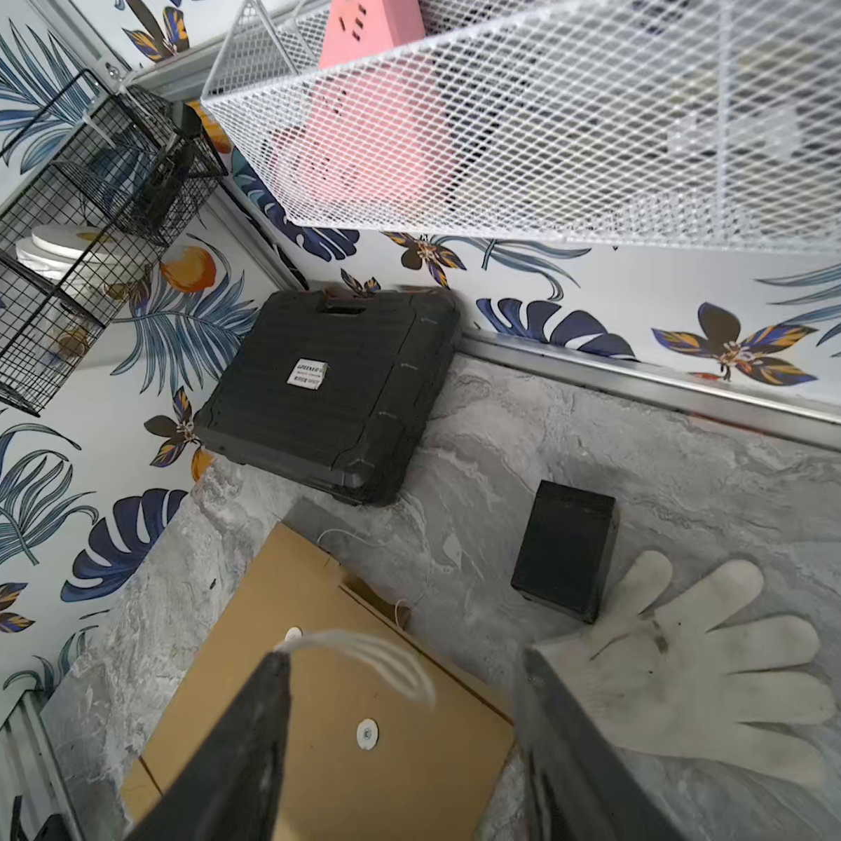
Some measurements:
The white glove lies roughly 15in from the fingertips.
The small black box at (571, 527) lies roughly 15in from the fingertips.
